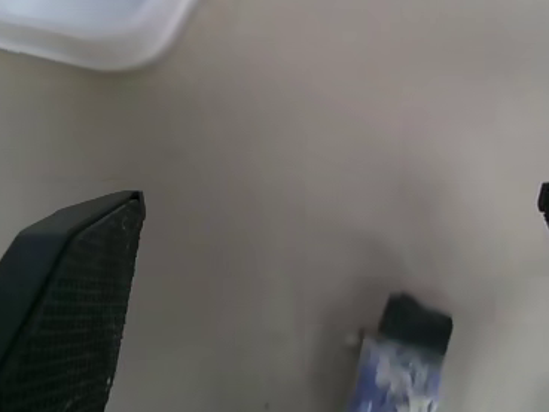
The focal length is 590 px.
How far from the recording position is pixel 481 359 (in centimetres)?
12.6

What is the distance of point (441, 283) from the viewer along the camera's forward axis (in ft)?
0.440

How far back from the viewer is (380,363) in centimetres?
12.2

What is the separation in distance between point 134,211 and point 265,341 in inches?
2.09

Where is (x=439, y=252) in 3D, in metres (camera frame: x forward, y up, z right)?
(0.137, -0.011, 0.039)

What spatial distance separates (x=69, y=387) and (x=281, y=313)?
0.073m

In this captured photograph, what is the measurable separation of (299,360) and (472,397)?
3.8cm

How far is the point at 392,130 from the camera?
15.1 centimetres

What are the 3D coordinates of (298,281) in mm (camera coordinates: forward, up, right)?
(142, -18, 6)

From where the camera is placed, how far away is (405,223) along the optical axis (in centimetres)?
14.1

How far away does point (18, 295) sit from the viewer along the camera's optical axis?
66 millimetres

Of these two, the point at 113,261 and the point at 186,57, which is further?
the point at 186,57

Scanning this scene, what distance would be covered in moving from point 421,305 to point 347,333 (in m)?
0.018

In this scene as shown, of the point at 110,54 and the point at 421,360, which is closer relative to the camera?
the point at 421,360

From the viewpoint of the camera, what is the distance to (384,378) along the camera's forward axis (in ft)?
0.393

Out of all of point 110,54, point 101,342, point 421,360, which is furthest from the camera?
point 110,54

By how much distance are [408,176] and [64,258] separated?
0.095 m

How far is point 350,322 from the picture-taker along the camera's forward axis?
137 mm

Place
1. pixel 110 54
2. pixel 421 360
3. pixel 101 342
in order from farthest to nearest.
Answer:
pixel 110 54 → pixel 421 360 → pixel 101 342

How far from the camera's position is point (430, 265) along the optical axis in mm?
136

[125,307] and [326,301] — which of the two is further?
[326,301]

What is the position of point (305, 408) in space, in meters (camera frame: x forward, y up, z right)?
(0.131, -0.044, 0.007)

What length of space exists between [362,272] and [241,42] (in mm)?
76
